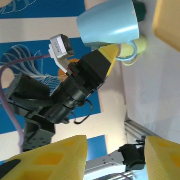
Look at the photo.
- the mug at (108, 21) depth value: 27.4cm
- required vertical TCP shift to the mug at (108, 21), wrist frame: Up: 4.6cm
- left or right from the gripper to the mug at (108, 21): Left
